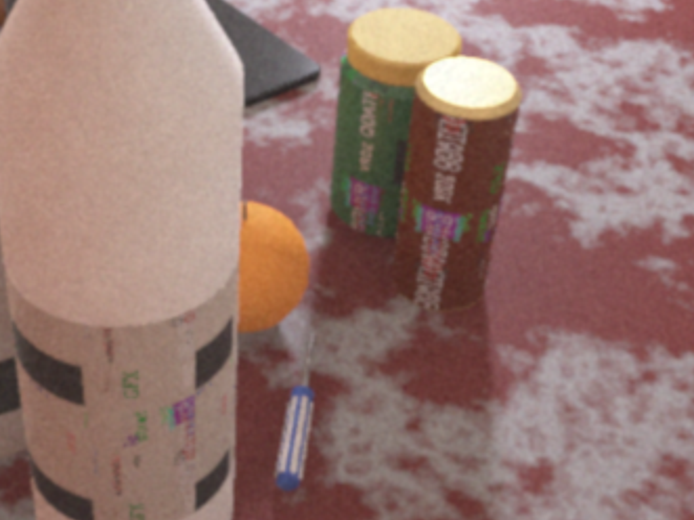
Please tell me the depth of the can at (453, 181) as seen from the camera. Answer in metres. Use a full sentence. As far as I can tell, the can at (453, 181) is 0.631 metres from the camera.
From where this photo was taken, how far away is the point at (279, 95)? Answer in metres. Use a full sentence. From the lens, the point at (279, 95) is about 0.847 metres away.
Judging from the image, how far is the can at (453, 181) from the point at (472, 273)? Answer in metres. Use a full sentence. The segment joining the can at (453, 181) and the point at (472, 273) has a length of 0.066 metres.
Where along the depth axis is the point at (483, 126), counting from the camera? Answer in metres. Tell me briefly. The point at (483, 126) is at a depth of 0.610 metres.
Distance from the point at (483, 126) to the point at (279, 95)? Answer in metres. Use a full sentence. From the point at (279, 95) to the point at (483, 126) it is 0.265 metres.
Tell me the distance between the camera and the point at (101, 334). Answer in metres. Use a full sentence. Looking through the camera, the point at (101, 334) is about 0.445 metres away.
What's the front-to-back distance from the point at (139, 189) to the point at (250, 225), relative to the camera? Answer in metres. Use a full sentence. The difference in camera distance, the point at (250, 225) minus the point at (139, 189), is 0.230 metres.
